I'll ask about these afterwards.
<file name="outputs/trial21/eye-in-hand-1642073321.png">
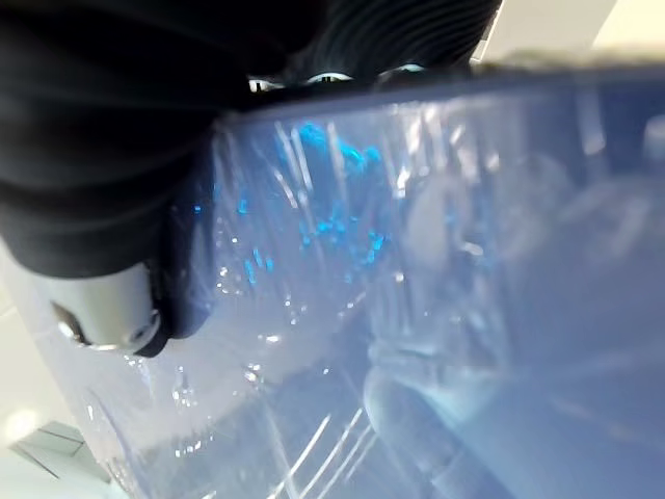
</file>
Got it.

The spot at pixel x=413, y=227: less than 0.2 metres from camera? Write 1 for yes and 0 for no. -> 1
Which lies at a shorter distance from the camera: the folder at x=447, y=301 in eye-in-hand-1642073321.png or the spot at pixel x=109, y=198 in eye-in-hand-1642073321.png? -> Measured from the camera, the closer of the folder at x=447, y=301 in eye-in-hand-1642073321.png and the spot at pixel x=109, y=198 in eye-in-hand-1642073321.png is the folder at x=447, y=301 in eye-in-hand-1642073321.png.
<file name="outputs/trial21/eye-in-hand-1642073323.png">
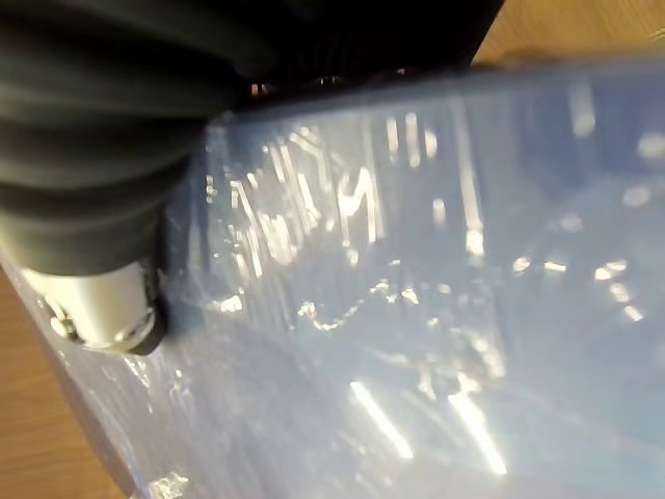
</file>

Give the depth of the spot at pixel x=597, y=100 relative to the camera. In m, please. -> The camera depth at the spot at pixel x=597, y=100 is 0.072 metres.
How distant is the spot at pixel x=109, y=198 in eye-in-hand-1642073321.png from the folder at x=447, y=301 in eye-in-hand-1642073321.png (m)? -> A string stretched from the folder at x=447, y=301 in eye-in-hand-1642073321.png to the spot at pixel x=109, y=198 in eye-in-hand-1642073321.png would measure 0.133 metres.
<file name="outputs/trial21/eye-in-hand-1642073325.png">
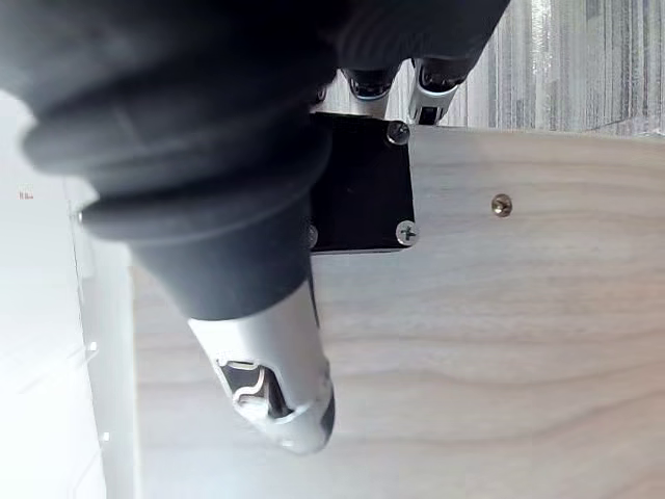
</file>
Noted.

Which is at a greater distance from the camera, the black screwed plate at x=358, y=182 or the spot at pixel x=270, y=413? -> As for the black screwed plate at x=358, y=182 and the spot at pixel x=270, y=413, the farther away is the black screwed plate at x=358, y=182.
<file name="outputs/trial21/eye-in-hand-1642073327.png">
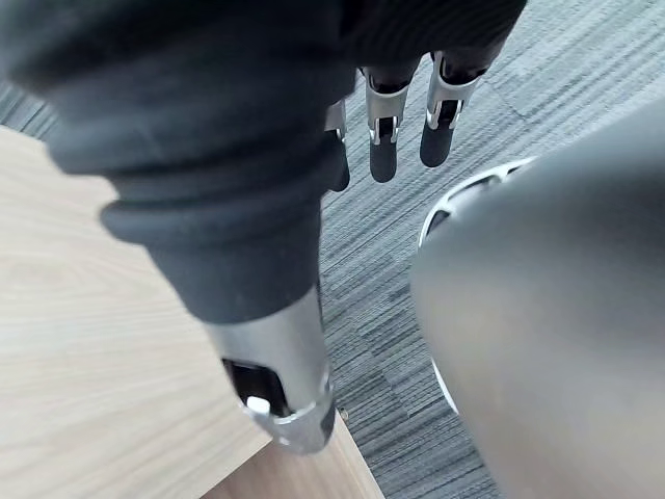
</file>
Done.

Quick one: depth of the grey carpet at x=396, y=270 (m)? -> The camera is separated from the grey carpet at x=396, y=270 by 0.611 metres.
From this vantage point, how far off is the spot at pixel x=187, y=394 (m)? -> The spot at pixel x=187, y=394 sits 0.318 metres from the camera.
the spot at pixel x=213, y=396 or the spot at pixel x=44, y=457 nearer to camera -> Comparing how far the spot at pixel x=213, y=396 and the spot at pixel x=44, y=457 are from the camera, the nearer is the spot at pixel x=44, y=457.
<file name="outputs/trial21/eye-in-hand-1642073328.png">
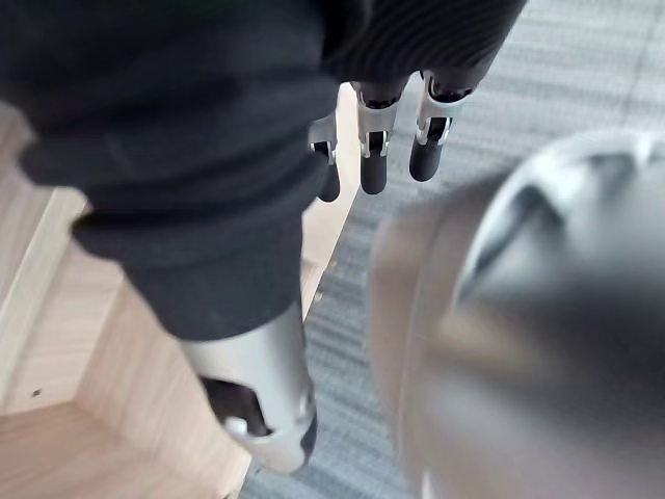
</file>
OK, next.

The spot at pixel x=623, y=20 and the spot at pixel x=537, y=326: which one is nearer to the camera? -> Between the spot at pixel x=623, y=20 and the spot at pixel x=537, y=326, the one closer to the camera is the spot at pixel x=537, y=326.
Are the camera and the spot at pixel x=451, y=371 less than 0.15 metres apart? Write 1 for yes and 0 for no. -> 1
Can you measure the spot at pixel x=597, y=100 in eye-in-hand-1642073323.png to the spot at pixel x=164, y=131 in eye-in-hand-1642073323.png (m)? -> The 3D distance between the spot at pixel x=597, y=100 in eye-in-hand-1642073323.png and the spot at pixel x=164, y=131 in eye-in-hand-1642073323.png comes to 0.114 metres.
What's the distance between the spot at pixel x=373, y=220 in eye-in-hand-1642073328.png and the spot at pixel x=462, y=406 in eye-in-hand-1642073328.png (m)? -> Going straight from the spot at pixel x=373, y=220 in eye-in-hand-1642073328.png to the spot at pixel x=462, y=406 in eye-in-hand-1642073328.png covers 0.533 metres.
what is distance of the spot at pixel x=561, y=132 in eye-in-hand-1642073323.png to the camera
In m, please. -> The camera's distance to the spot at pixel x=561, y=132 in eye-in-hand-1642073323.png comes out to 0.078 metres.
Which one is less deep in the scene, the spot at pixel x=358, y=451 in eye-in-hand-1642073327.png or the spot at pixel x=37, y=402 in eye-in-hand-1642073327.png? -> The spot at pixel x=358, y=451 in eye-in-hand-1642073327.png and the spot at pixel x=37, y=402 in eye-in-hand-1642073327.png differ in depth, and the closer of them is the spot at pixel x=37, y=402 in eye-in-hand-1642073327.png.
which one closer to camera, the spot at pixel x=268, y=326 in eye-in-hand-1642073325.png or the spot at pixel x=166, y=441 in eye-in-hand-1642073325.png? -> Of the spot at pixel x=268, y=326 in eye-in-hand-1642073325.png and the spot at pixel x=166, y=441 in eye-in-hand-1642073325.png, the shallower in depth is the spot at pixel x=268, y=326 in eye-in-hand-1642073325.png.
